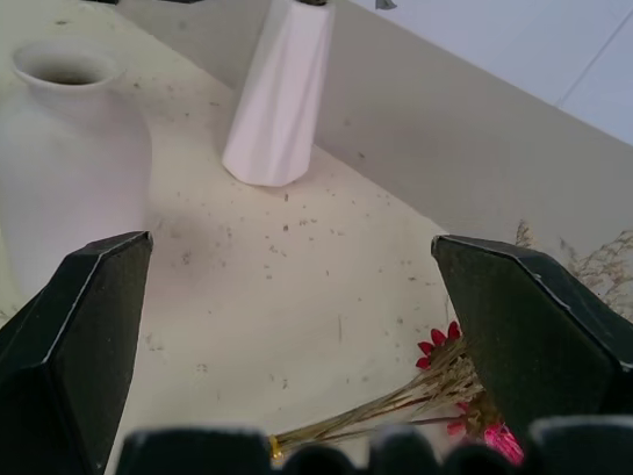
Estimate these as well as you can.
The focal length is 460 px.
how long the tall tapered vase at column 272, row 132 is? 0.140 m
